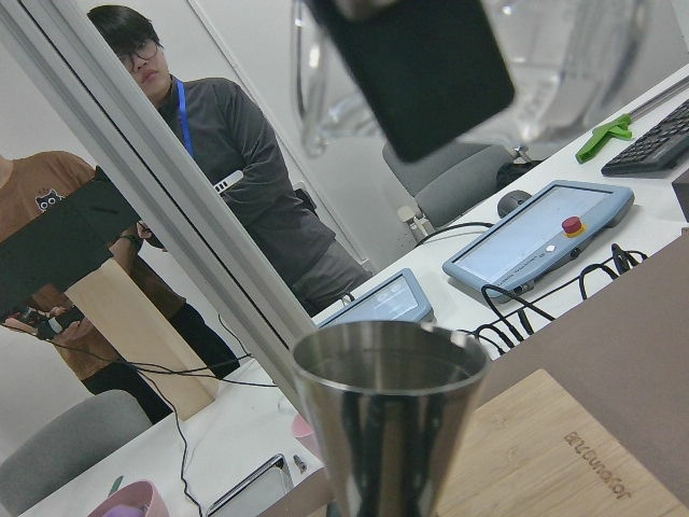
- Where along the depth axis is the spot at pixel (124, 442), counting from the camera? Measure in metres.
- About 1.285 meters
- Give the 3D distance separating the spot at pixel (371, 199) and the spot at pixel (128, 489). Measure in metres.
- About 1.835 meters
- Any idea how far the spot at pixel (281, 463) is from the spot at pixel (52, 471)? Measure in metres.
- About 0.882 meters
- Estimate the camera's range to the spot at pixel (371, 199). Measure in metres.
- About 2.451 meters
- depth of the spot at pixel (464, 219) relative to the spot at pixel (281, 463), how much more
Measure in metres.
- About 0.428 meters
- From where the camera sits, does the spot at pixel (128, 489) lie nearer than the spot at pixel (300, 494)? Write 1 for yes and 0 for no.
- 0
- what is distance of the spot at pixel (52, 471) to the camera
Measure in metres.
- About 1.298 meters
